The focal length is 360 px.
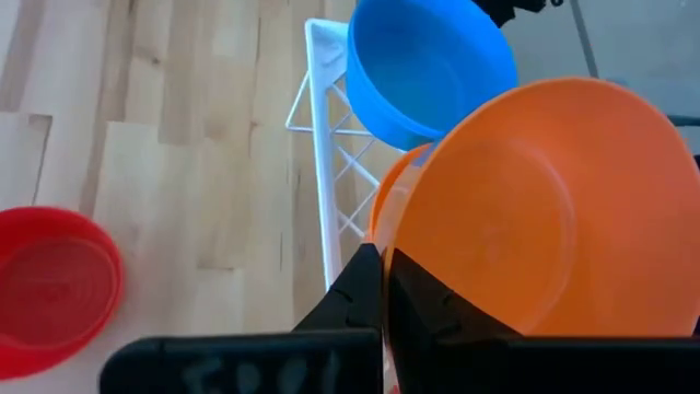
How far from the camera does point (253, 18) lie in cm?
42.1

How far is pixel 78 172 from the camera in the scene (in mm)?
318

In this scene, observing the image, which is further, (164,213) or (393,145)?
(164,213)

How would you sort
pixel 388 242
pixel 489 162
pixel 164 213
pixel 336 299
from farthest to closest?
pixel 164 213, pixel 489 162, pixel 388 242, pixel 336 299

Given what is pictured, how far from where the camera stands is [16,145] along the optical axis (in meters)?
0.308

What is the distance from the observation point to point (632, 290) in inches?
5.32

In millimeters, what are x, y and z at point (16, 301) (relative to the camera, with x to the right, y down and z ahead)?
(-265, 80, 276)

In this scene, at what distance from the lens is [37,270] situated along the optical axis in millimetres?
286

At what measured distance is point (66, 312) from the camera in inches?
11.19

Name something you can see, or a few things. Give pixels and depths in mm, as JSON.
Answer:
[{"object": "white lattice tray", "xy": [324, 164], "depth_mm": 232}]

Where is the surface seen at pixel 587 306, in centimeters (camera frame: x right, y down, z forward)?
(9.6, 4.4, 14.3)

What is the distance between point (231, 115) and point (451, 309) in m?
0.362

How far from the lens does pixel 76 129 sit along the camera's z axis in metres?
0.327

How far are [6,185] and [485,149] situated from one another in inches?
15.04

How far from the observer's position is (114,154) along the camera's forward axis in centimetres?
33.1

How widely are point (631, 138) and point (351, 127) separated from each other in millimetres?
318

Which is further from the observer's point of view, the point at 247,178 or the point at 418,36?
the point at 247,178

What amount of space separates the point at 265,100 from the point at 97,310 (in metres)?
0.256
